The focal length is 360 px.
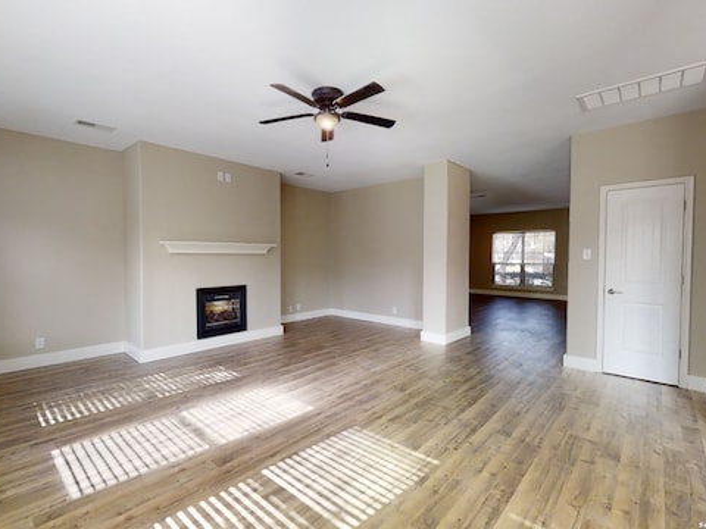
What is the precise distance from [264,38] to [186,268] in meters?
3.37

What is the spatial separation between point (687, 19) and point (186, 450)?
4.22 m

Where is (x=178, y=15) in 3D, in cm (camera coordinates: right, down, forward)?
(-105, -149, 211)

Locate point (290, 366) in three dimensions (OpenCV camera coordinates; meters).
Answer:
(-0.77, 1.24, 4.37)

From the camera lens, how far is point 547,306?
31.5 ft

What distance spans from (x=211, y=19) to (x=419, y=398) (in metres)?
3.39

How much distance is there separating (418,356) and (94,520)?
12.4ft

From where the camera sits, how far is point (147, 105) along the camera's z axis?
3332 mm

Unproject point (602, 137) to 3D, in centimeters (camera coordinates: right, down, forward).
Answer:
(278, -143, 425)

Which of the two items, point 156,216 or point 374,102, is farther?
point 156,216

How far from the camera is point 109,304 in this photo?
468 cm

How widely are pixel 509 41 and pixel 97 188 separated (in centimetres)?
485

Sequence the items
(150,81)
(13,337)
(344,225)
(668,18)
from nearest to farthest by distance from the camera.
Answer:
(668,18) < (150,81) < (13,337) < (344,225)

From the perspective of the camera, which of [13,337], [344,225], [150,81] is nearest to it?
[150,81]

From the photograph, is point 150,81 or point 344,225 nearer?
point 150,81

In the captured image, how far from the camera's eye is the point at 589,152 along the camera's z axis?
433 centimetres

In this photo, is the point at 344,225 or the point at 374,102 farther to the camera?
the point at 344,225

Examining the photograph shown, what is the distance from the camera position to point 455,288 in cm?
574

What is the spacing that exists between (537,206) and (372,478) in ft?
33.2

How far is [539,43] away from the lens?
98.1 inches

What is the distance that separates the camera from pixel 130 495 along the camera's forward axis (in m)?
1.99

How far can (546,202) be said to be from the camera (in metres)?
9.72

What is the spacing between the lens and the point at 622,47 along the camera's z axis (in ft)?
8.45
